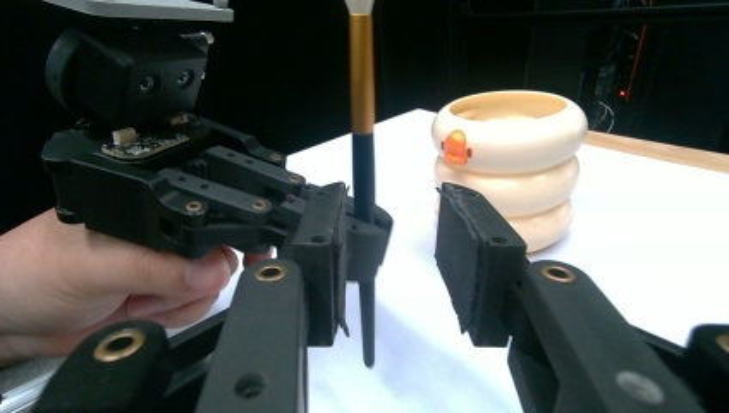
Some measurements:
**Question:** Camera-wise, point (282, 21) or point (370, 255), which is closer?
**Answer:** Point (370, 255).

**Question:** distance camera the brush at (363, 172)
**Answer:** The brush at (363, 172) sits about 13.1 cm away.

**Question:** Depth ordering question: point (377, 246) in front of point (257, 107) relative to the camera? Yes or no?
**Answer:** Yes

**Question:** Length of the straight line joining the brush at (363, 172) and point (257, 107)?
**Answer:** They're about 100.4 cm apart.

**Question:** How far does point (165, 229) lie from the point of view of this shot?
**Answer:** Its depth is about 13.1 cm.

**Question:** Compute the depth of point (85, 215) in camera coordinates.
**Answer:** The camera is 13.7 cm from point (85, 215).

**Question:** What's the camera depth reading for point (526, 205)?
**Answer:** Depth: 24.0 cm.

